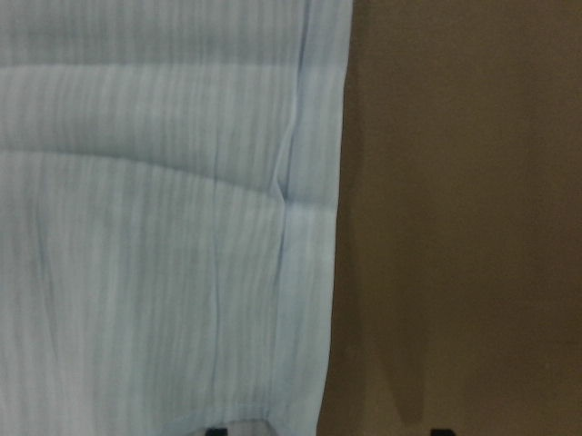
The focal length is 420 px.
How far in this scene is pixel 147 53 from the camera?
0.138 meters

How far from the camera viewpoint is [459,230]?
0.494ft

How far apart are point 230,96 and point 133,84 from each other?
0.032 m

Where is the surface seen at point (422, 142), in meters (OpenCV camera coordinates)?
(0.046, -0.026, 0.147)

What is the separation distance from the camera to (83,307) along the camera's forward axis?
0.144m

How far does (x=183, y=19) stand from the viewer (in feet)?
0.452

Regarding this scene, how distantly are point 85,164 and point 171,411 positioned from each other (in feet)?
0.296

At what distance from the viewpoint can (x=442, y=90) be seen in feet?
0.479

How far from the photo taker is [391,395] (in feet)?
0.508

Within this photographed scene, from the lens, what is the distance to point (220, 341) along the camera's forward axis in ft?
0.483

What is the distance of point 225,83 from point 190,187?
0.121 feet

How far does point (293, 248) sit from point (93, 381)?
0.084 m

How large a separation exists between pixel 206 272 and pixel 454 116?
102mm

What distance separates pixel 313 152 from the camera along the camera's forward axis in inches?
5.63

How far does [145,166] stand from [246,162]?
0.110ft

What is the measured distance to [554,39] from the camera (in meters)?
0.147

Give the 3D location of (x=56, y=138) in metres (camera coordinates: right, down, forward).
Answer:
(-0.077, -0.026, 0.138)

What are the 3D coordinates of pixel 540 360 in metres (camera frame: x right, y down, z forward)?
(0.093, 0.054, 0.157)
